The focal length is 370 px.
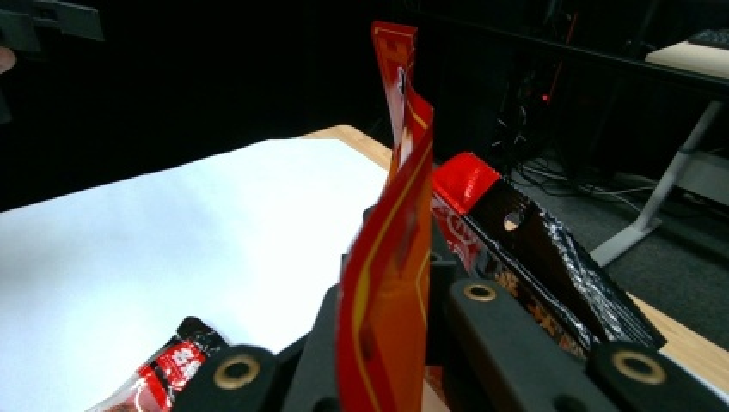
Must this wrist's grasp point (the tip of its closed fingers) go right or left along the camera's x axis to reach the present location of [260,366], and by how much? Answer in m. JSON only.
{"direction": "left", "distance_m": 0.025}

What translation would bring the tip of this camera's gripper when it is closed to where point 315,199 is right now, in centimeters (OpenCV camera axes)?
(-7.8, -1.9, 43.1)

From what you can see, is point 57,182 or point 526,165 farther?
point 526,165

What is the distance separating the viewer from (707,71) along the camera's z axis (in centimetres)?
85.3

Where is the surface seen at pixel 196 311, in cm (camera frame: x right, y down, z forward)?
(-17.0, 10.7, 38.1)

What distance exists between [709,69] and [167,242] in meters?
1.175

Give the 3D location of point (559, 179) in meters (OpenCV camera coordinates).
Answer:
(0.989, -0.141, 1.867)

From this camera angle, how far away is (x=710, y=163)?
1.295 m

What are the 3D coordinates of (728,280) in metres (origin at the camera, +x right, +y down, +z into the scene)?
(1.327, 0.267, 1.350)

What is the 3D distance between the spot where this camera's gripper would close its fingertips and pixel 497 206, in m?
0.101

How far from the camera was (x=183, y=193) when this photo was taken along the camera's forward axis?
0.540 metres

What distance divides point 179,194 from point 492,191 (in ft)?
1.559

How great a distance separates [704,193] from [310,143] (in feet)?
4.868

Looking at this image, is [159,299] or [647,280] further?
[647,280]

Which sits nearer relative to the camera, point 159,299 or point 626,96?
point 159,299

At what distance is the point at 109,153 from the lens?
1135 mm

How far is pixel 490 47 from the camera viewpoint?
4.856 ft

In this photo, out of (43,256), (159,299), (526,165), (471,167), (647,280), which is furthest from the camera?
(526,165)

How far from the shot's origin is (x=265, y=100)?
139.5 cm

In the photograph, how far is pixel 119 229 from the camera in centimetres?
47.4

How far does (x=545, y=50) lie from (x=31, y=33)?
1104 mm

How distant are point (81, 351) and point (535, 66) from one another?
197.3 centimetres

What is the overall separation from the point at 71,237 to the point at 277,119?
107.9 centimetres

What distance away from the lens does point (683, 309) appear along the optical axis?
1.237 meters

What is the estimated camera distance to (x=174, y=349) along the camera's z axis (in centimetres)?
33.0

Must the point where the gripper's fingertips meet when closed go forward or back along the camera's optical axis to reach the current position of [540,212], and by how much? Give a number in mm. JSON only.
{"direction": "forward", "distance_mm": 60}

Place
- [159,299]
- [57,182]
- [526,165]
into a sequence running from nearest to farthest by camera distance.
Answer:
1. [159,299]
2. [57,182]
3. [526,165]
